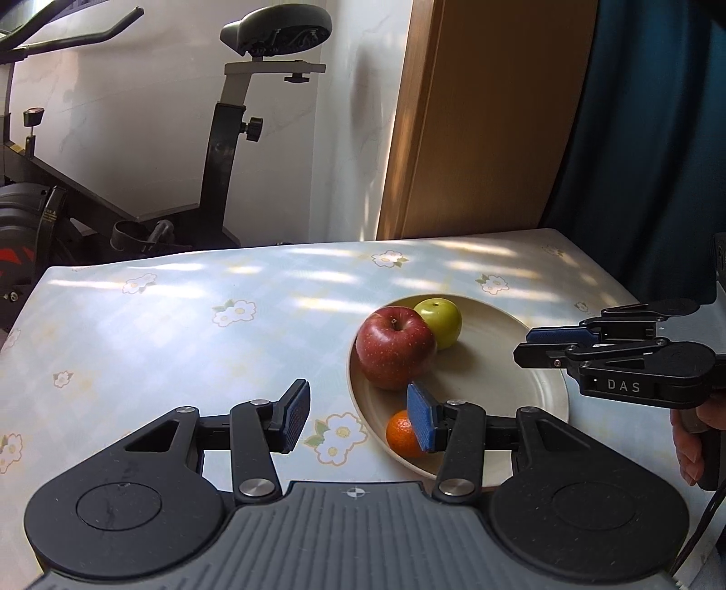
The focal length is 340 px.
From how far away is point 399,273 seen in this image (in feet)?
1.338

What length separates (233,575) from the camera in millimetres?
37

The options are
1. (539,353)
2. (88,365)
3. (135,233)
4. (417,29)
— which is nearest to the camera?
(539,353)

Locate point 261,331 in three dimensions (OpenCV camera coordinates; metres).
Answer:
(-0.091, 0.023, 0.314)

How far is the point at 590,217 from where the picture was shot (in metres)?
0.548

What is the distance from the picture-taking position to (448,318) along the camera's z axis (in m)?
0.292

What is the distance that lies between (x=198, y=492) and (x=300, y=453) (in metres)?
0.186

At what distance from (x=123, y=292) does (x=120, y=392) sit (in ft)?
0.481

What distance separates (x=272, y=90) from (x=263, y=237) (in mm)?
486

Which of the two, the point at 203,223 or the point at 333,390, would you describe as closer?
the point at 333,390

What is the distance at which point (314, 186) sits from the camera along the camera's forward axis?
1001mm

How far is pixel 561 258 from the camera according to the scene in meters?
0.498

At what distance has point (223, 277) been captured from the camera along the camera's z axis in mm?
368

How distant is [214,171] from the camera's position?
0.637 m

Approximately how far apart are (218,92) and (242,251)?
65.2 cm

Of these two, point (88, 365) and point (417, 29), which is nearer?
point (88, 365)

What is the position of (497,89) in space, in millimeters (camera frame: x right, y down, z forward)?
(201, -309, 379)

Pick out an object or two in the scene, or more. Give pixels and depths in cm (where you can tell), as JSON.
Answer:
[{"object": "round cream-coloured plate", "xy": [536, 400]}, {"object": "large red apple", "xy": [394, 348], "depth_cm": 23.6}, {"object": "pale floral-print tabletop", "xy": [204, 327], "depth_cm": 30.7}, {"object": "smaller yellow-green apple", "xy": [439, 321]}, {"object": "small orange mandarin", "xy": [402, 434], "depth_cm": 21.6}]
